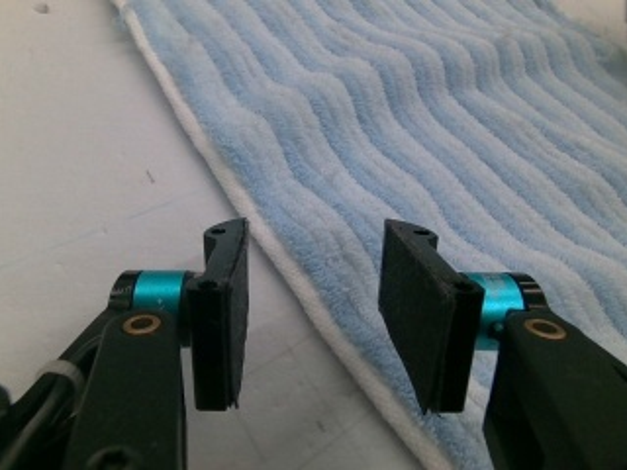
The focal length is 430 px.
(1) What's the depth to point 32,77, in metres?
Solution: 0.145 m
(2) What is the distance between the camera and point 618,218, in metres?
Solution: 0.181 m
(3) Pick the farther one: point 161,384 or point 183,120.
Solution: point 183,120
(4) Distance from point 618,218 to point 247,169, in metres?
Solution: 0.149 m
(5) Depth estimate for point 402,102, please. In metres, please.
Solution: 0.192 m
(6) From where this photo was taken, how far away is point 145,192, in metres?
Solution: 0.130 m
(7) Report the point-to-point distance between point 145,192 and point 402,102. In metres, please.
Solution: 0.120 m
